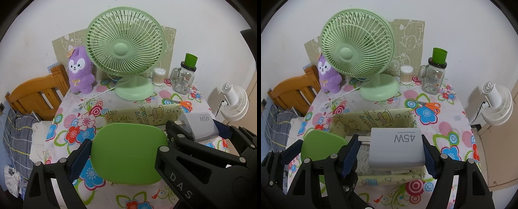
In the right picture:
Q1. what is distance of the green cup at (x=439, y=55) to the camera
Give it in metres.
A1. It's 0.273 metres away.

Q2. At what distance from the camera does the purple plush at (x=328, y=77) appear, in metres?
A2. It's 0.376 metres away.

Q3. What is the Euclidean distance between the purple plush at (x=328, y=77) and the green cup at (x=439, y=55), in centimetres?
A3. About 45.1 centimetres, straight-line.

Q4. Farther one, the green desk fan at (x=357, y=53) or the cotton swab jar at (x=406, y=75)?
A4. The cotton swab jar, by depth.

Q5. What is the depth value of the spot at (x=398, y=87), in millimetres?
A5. I'd estimate 412 millimetres.

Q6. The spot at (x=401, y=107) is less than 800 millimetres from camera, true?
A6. yes

